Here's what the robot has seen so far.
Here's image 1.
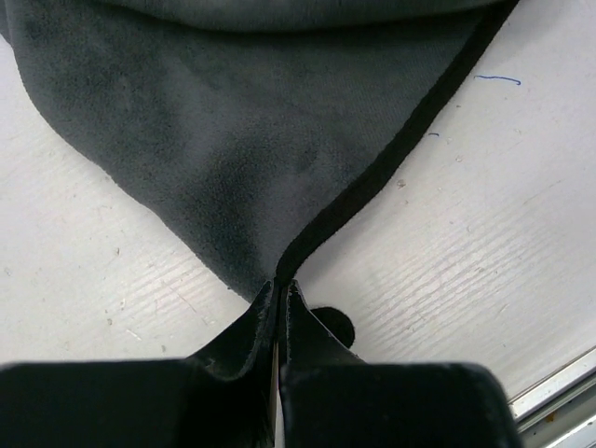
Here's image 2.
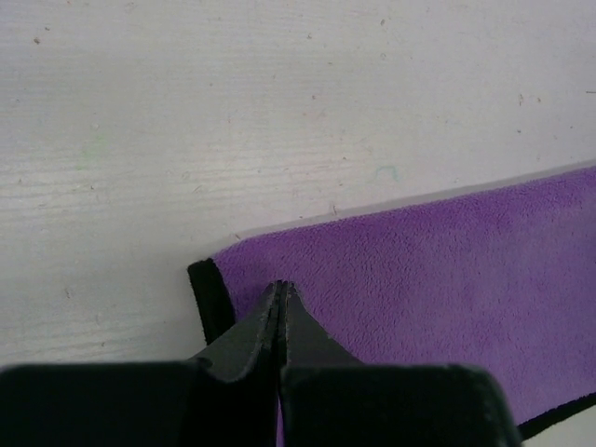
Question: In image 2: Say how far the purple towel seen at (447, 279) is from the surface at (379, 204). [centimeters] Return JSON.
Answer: {"result_cm": 5.4}

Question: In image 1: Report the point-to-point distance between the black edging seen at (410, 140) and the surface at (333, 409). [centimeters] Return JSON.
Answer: {"result_cm": 17.1}

